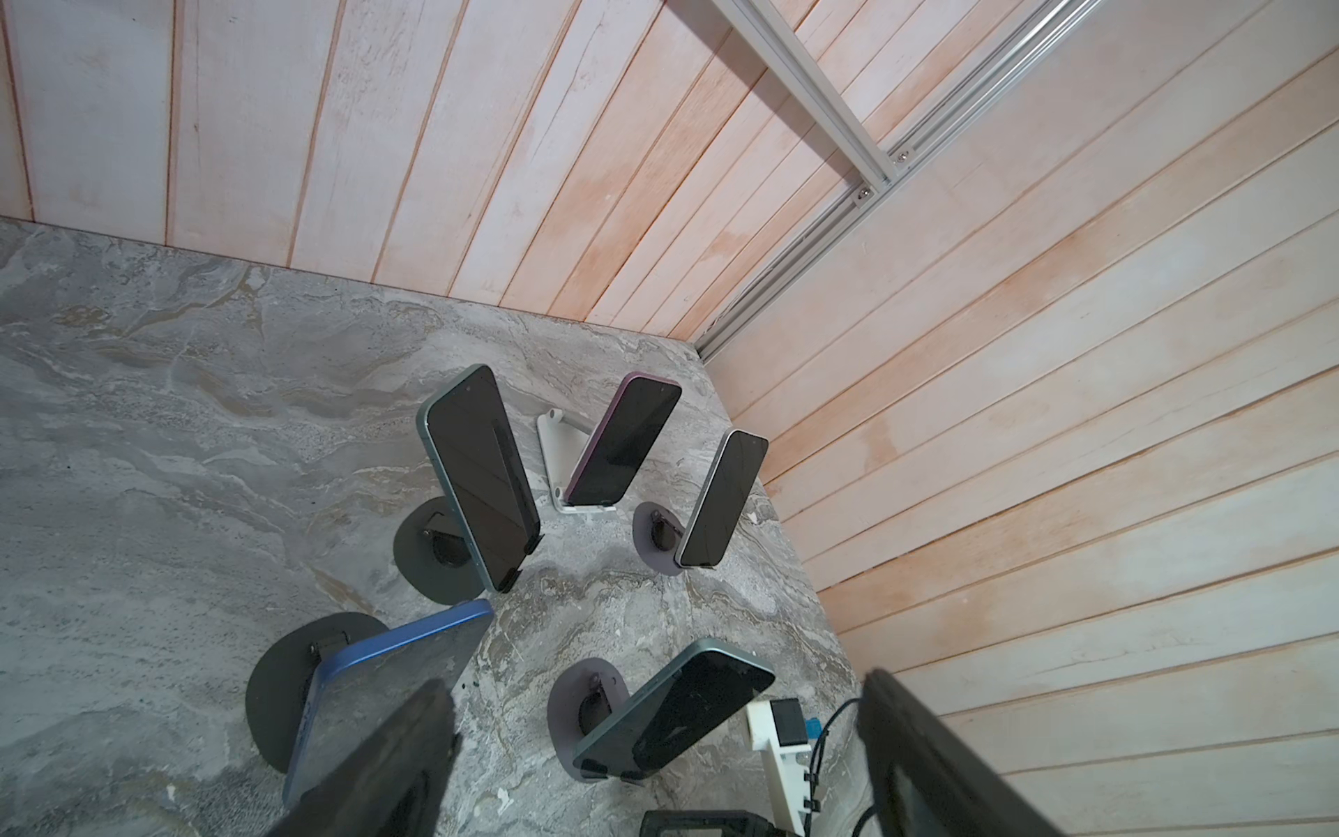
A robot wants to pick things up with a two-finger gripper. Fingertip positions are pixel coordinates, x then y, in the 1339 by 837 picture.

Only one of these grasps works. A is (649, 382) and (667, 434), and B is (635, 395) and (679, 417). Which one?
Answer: A

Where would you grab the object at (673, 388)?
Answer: [[604, 389], [674, 416]]

